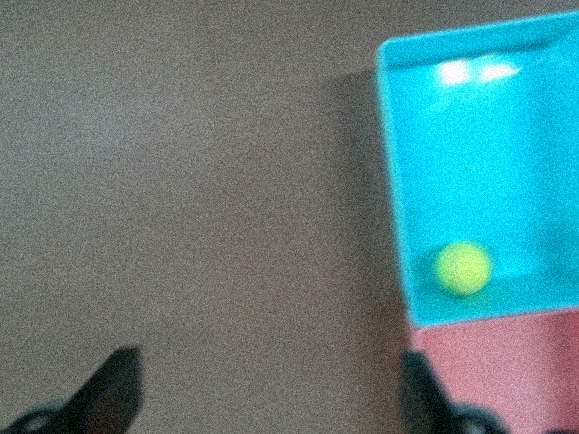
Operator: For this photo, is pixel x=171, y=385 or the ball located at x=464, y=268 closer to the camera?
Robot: ball located at x=464, y=268
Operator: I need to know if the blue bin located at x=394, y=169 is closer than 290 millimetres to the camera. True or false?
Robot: False
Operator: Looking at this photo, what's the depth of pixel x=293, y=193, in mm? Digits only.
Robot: 588
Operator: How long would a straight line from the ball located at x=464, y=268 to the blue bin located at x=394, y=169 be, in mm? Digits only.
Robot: 160
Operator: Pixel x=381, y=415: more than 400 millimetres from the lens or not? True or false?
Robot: True
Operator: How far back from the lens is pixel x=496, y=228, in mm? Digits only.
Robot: 576
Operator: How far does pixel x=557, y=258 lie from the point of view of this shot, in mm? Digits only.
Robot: 573
